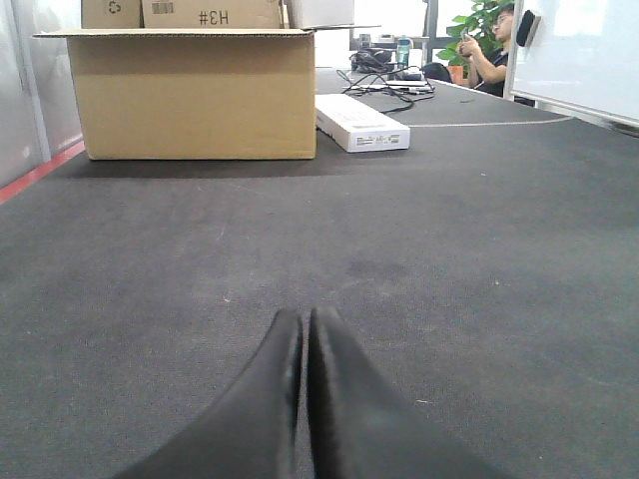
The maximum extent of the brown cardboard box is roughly 44 centimeters.
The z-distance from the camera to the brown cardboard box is 92 centimeters.
